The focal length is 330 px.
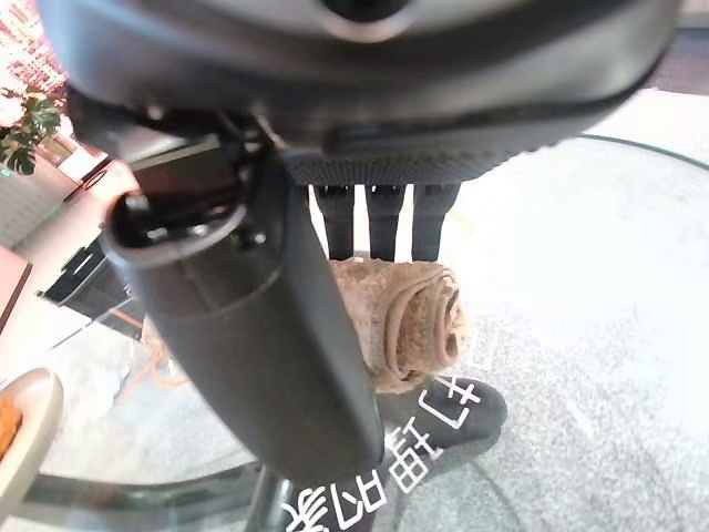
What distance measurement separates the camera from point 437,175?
7.3cm

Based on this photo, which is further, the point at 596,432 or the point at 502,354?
the point at 502,354

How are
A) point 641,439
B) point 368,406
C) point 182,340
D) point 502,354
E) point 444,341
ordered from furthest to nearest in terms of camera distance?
point 502,354 → point 641,439 → point 444,341 → point 368,406 → point 182,340

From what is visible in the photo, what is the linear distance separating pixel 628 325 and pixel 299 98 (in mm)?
592

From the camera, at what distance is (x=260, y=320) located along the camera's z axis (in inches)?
2.41

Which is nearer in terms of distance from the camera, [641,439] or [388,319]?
[388,319]

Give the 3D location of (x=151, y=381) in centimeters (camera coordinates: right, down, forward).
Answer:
(-17.7, 9.1, 29.7)

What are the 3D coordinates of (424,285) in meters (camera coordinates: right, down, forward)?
(0.025, 0.002, 0.117)

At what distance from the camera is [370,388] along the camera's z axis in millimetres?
98

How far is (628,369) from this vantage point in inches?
17.65

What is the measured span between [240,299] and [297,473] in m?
0.056

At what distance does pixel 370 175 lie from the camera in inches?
2.85

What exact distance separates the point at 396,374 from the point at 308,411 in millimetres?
45

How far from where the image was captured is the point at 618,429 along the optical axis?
41.9 centimetres

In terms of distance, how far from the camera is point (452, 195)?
11.7 centimetres

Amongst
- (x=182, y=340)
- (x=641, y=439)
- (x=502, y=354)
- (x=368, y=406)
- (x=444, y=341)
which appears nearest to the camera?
(x=182, y=340)

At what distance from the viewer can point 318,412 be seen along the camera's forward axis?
78 millimetres

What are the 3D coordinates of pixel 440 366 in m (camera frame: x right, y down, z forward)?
(0.031, 0.031, 0.121)

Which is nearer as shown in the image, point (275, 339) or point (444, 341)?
point (275, 339)

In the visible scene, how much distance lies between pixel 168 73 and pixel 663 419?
0.569 m

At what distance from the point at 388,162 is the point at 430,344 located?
0.232ft

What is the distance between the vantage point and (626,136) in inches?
25.24

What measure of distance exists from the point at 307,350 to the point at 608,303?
587 mm
